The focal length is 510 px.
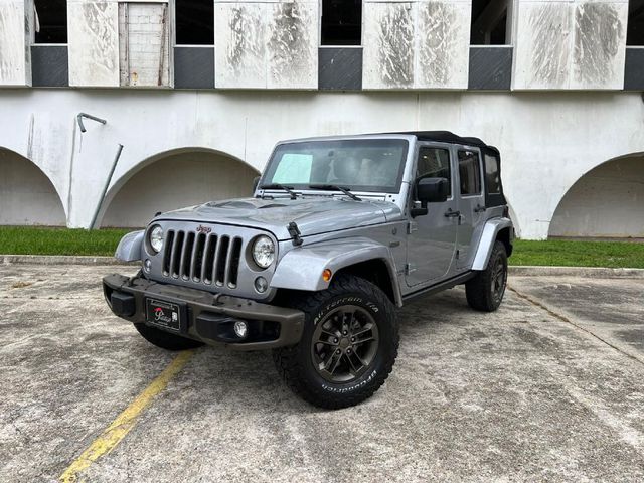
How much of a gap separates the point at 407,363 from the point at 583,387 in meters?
1.28

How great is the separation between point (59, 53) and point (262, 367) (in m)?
12.0

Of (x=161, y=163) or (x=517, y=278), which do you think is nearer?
(x=517, y=278)

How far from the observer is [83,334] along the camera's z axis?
4.84 meters

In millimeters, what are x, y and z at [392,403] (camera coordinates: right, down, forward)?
(469, 1068, 3352)

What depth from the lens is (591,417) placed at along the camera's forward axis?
125 inches

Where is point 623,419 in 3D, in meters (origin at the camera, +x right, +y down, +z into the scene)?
(1.88, 1.11, 3.17)

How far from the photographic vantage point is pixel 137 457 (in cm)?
266

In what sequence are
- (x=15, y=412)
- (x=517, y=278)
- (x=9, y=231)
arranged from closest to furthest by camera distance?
1. (x=15, y=412)
2. (x=517, y=278)
3. (x=9, y=231)

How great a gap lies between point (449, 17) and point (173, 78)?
6.76m

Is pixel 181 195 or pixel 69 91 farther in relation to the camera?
pixel 181 195

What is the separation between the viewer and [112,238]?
34.5ft

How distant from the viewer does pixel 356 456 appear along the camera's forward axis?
8.86ft

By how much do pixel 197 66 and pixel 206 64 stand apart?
231mm

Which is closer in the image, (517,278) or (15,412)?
(15,412)

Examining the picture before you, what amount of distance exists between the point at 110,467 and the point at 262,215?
1685mm

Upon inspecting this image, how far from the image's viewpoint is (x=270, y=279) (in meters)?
3.00

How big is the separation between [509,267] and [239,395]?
21.6 feet

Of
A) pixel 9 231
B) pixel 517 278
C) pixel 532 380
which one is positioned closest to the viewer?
pixel 532 380

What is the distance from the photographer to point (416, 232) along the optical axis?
418 centimetres

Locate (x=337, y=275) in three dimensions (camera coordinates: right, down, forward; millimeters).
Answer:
(101, 218, 3275)

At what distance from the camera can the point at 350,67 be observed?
12281 millimetres

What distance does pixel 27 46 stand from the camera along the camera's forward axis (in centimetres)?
1245
